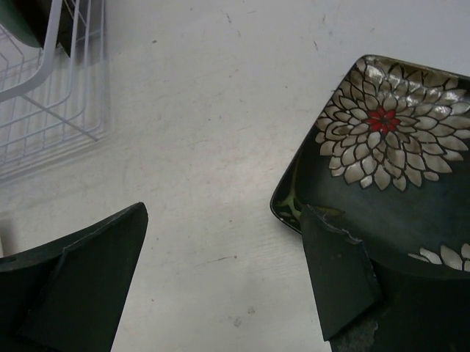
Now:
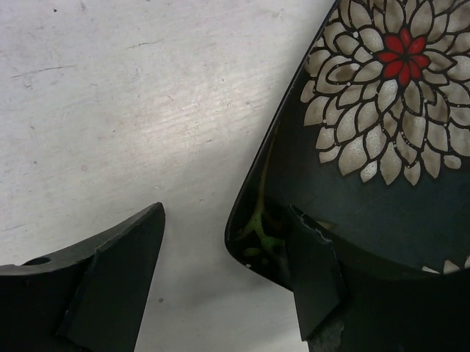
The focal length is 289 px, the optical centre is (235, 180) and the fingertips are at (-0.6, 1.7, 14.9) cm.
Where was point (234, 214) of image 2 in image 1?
[276, 192]
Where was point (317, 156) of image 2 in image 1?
[330, 172]
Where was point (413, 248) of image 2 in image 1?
[410, 233]
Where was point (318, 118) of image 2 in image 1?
[329, 152]
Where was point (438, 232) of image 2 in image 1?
[430, 223]
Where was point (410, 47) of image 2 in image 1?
[385, 115]
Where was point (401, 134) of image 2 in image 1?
[387, 160]
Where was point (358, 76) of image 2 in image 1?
[353, 131]
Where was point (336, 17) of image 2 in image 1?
[332, 104]
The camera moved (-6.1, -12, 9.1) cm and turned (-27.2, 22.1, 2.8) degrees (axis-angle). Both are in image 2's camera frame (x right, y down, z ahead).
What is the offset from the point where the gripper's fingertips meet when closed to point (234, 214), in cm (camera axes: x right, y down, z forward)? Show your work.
Match in image 1: (276, 192)
Lens distortion: small
Corrected for the turn = (276, 192) rotated by (27.2, -22.1, -2.8) degrees = (156, 44)
Shift in y = 44 − 214 = -170 px
Pixels from centre = 44 − 180 = -136 px
Depth = (focal length × move down − pixels from centre × move ahead) ÷ shift = (289 × (-12) − (-136) × 9.1) ÷ (-170) = (-3468 − (-1237.6)) ÷ (-170) = -2230.4 ÷ (-170) = 13.1 cm
Right of the camera = (x − centre x) × depth ÷ focal length = (234 − 235) × 13.1 ÷ 289 = 0.0 cm
Down from the camera = (y − centre y) × depth ÷ focal length = (214 − 180) × 13.1 ÷ 289 = 1.5 cm
Offset = (right, down, depth) − fingertips = (0.0, 1.5, 13.1) − (-0.6, 1.7, 14.9) = (0.6, -0.2, -1.8) cm
Between the fingers? maybe
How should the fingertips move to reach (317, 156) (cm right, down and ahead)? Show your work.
Match in image 1: (330, 172)
Lens distortion: small
Corrected for the turn = (330, 172) rotated by (27.2, -22.1, -2.8) degrees = (214, 22)
Shift in y = 22 − 156 = -134 px
Pixels from centre = 22 − 180 = -158 px
Depth = (focal length × move down − pixels from centre × move ahead) ÷ shift = (289 × (-12) − (-158) × 9.1) ÷ (-134) = (-3468 − (-1437.8)) ÷ (-134) = -2030.2 ÷ (-134) = 15.2 cm
Right of the camera = (x − centre x) × depth ÷ focal length = (317 − 235) × 15.2 ÷ 289 = 4.3 cm
Down from the camera = (y − centre y) × depth ÷ focal length = (156 − 180) × 15.2 ÷ 289 = -1.3 cm
Offset = (right, down, depth) − fingertips = (4.3, -1.3, 15.2) − (-0.6, 1.7, 14.9) = (4.9, -3.0, 0.3) cm
Between the fingers? no
